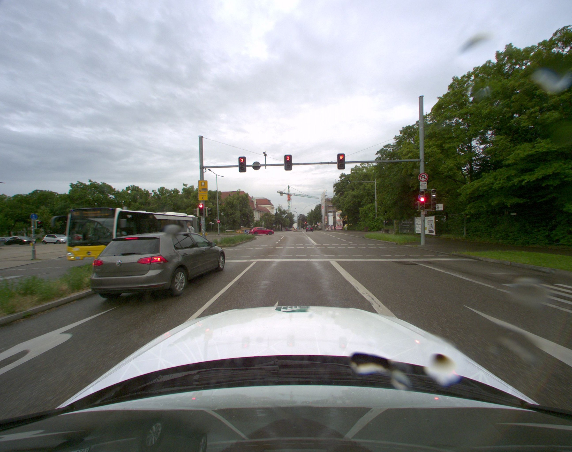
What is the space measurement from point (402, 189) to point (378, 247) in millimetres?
11346

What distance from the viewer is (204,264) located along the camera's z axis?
6.18m

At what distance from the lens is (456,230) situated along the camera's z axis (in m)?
17.6

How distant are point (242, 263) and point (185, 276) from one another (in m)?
3.64

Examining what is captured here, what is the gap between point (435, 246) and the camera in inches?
528

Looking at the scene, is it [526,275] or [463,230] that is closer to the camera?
[526,275]

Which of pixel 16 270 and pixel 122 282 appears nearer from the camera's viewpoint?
pixel 122 282

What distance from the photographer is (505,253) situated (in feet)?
30.4

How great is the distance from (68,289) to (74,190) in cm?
6092

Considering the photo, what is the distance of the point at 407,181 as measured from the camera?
21.7 meters

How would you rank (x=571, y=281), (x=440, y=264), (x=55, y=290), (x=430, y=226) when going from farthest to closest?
(x=430, y=226) → (x=440, y=264) → (x=571, y=281) → (x=55, y=290)

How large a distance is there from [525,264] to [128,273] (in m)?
11.5

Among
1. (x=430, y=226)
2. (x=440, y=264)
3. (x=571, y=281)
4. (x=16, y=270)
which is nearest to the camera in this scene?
(x=571, y=281)

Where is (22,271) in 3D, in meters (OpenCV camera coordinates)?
(-13.19, 2.26, 10.54)

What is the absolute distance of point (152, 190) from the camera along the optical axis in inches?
2576

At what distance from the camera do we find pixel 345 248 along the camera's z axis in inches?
529

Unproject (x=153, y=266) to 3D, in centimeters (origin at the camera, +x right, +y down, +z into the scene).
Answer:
(-272, 83, 427)

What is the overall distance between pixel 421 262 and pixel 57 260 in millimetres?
21598

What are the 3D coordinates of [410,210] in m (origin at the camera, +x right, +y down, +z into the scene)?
(13.15, -1.50, 23.29)

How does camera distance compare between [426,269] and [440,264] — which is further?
[440,264]

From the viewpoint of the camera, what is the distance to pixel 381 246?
47.0 ft

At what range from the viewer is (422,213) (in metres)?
22.0

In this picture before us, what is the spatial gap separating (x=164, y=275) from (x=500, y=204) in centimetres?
1775
